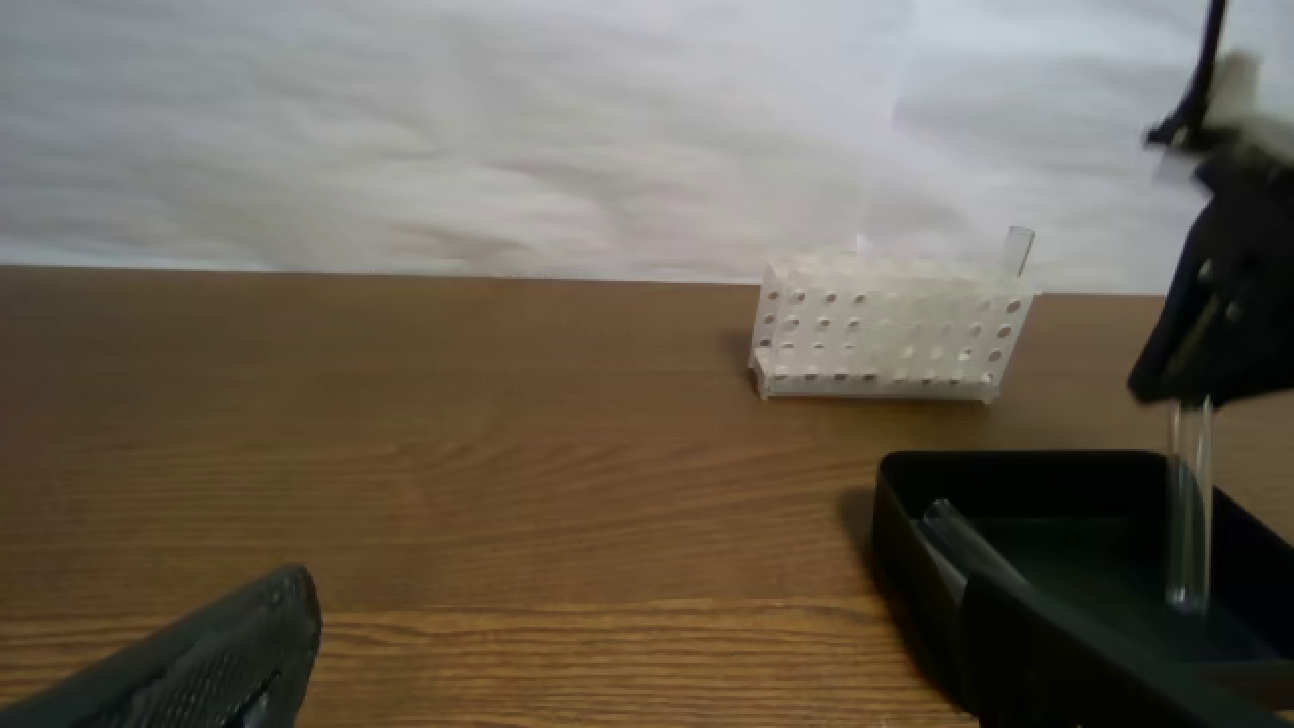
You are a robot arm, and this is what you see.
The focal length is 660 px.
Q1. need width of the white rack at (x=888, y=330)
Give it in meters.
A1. Looks like 0.101 meters.

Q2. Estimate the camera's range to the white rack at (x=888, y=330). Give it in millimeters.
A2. About 462 millimeters.

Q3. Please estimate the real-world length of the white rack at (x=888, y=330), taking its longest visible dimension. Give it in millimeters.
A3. It measures roughly 193 millimeters.

